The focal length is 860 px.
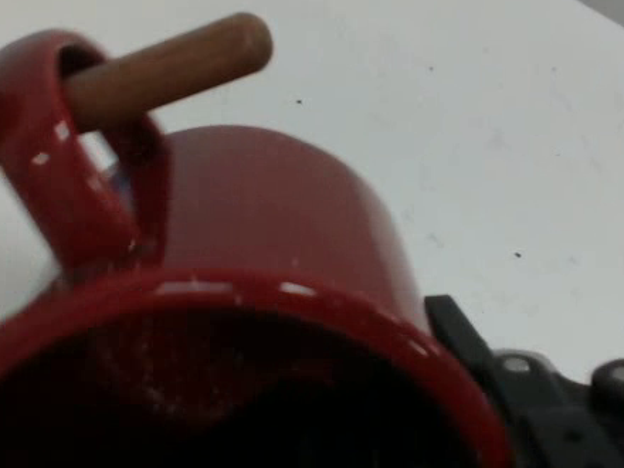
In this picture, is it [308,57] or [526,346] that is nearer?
[526,346]

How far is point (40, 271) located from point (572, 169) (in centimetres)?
30.2

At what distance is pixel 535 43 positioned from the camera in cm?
55.3

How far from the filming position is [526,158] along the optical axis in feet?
1.655

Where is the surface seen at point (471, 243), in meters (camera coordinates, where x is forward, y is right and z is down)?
(0.468, 0.086, 0.005)

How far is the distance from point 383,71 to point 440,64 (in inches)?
1.46

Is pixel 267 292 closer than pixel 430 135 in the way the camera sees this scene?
Yes

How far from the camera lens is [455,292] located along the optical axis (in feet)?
1.477

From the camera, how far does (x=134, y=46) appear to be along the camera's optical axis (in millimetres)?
501

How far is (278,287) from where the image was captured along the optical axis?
11.3cm

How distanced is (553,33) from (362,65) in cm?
13.2

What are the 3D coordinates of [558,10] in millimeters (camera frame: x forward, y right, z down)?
(571, 160, -146)

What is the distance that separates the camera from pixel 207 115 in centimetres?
48.4

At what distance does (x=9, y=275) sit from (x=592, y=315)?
11.68 inches

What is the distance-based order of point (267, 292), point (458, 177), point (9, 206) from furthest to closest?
point (458, 177) → point (9, 206) → point (267, 292)

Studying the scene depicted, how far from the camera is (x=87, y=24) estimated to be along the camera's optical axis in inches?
19.83

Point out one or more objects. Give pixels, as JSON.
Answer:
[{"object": "red mug", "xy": [250, 274]}]

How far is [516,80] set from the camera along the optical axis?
1.753 feet
